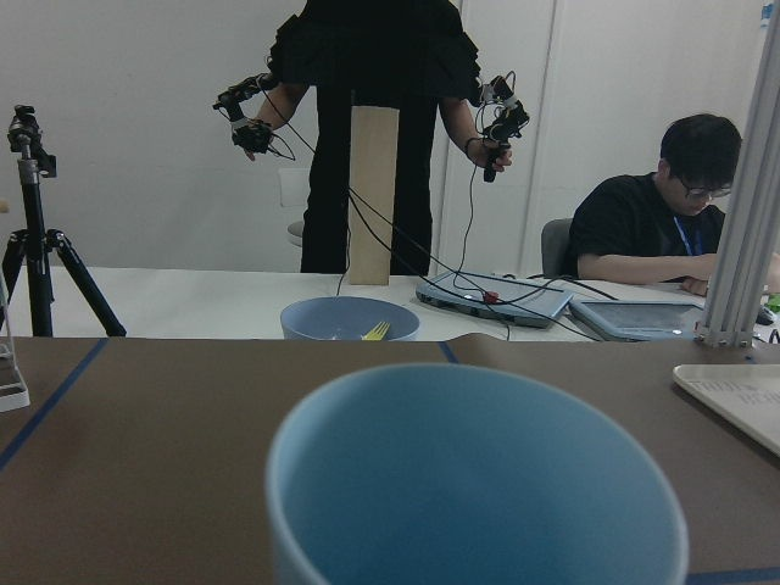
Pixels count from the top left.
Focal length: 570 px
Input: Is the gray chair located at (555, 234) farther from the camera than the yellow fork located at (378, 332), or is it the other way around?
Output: It would be the gray chair.
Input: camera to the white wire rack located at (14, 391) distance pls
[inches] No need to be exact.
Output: Maybe 20 inches.
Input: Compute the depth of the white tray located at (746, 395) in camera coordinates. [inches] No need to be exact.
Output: Approximately 25 inches.
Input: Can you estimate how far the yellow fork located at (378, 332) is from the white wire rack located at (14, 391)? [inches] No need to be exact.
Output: Close to 19 inches.
